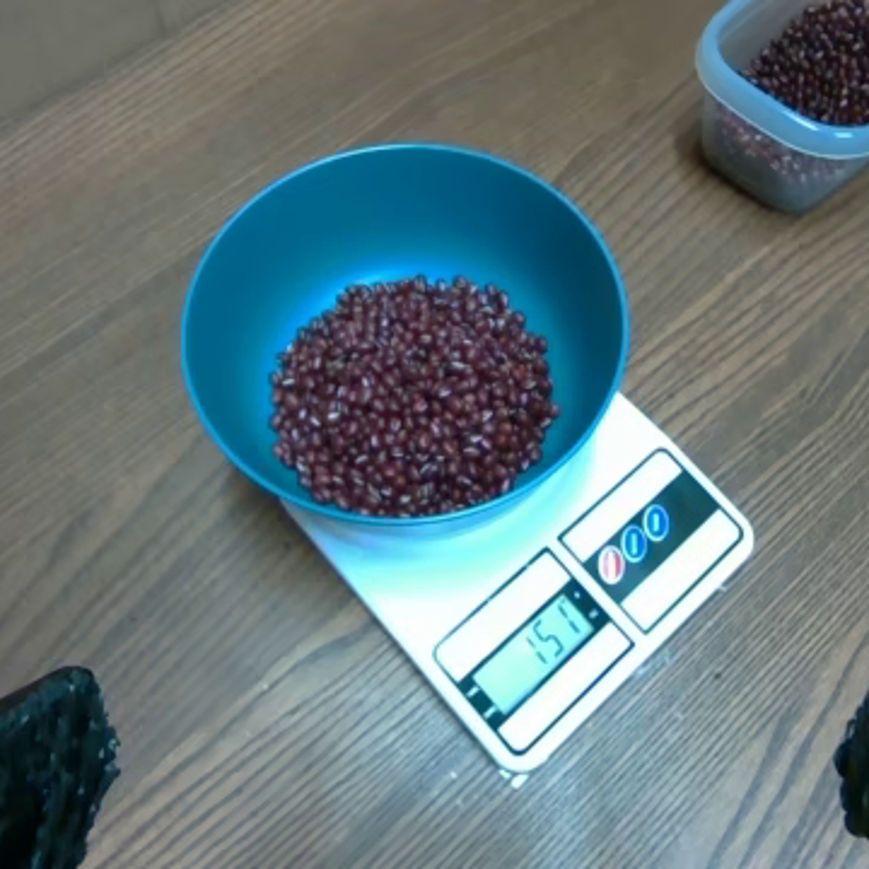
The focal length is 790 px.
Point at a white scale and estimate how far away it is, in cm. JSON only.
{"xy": [529, 599], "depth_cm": 33.3}
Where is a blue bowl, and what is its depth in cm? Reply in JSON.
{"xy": [385, 213], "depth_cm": 35.4}
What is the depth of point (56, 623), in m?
0.34
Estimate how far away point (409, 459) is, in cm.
32.0
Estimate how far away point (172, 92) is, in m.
0.48
